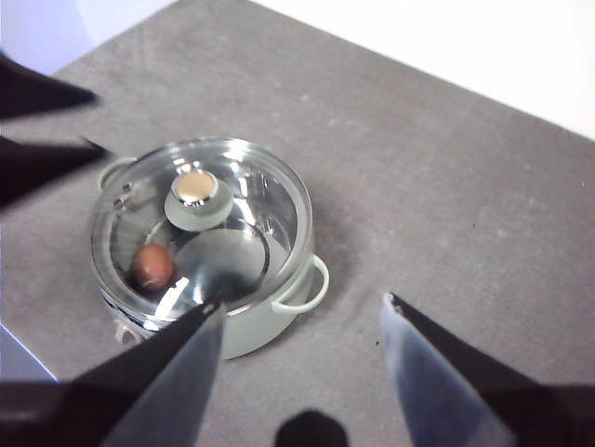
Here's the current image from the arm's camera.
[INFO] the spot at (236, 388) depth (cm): 48.7
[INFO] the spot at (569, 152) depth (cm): 70.0
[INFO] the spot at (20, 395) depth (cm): 5.5
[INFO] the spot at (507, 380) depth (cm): 8.1
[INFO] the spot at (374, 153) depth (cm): 69.5
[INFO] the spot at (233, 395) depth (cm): 48.4
